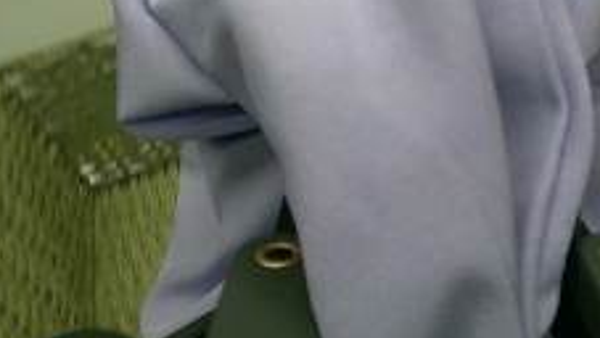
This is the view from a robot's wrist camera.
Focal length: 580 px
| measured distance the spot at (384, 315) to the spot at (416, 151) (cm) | 1.9 |
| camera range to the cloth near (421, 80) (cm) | 6.7 |
